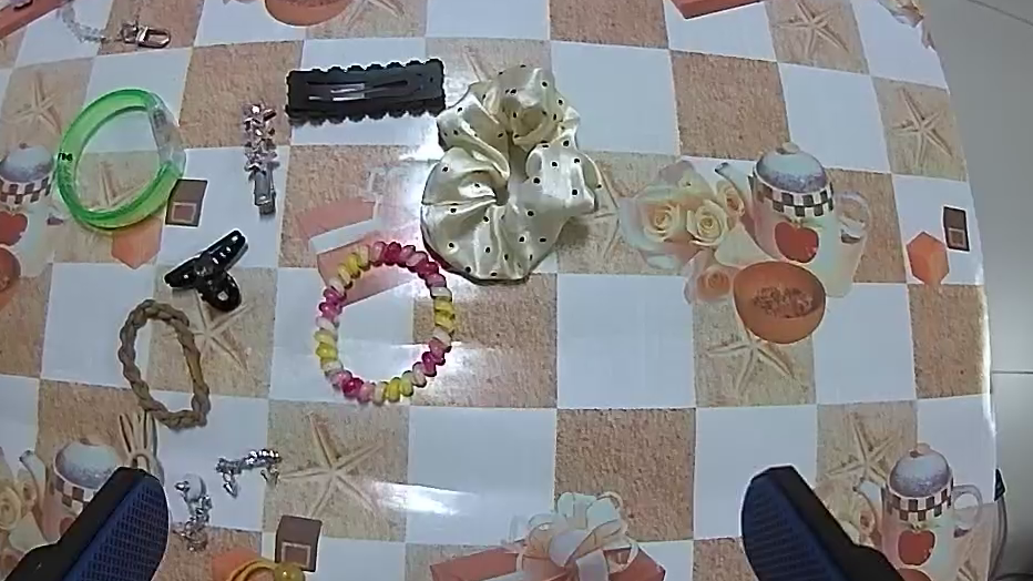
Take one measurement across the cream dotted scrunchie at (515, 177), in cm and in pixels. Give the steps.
Actual size ~ 7.8 cm
Opposite edges: (441, 114), (560, 232)
Size in the image = sqrt((560 - 441)**2 + (232 - 114)**2) = 168 px
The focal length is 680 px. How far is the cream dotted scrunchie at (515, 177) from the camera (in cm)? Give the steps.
Depth = focal length * actual size / size in the image = 680 * 7.8 / 168 = 31.6 cm
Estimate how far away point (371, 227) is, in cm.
32.5
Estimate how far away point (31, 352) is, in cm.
31.3
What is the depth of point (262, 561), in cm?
28.5
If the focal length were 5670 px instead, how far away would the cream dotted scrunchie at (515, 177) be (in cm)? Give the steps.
Depth = focal length * actual size / size in the image = 5670 * 7.8 / 168 = 263.2 cm
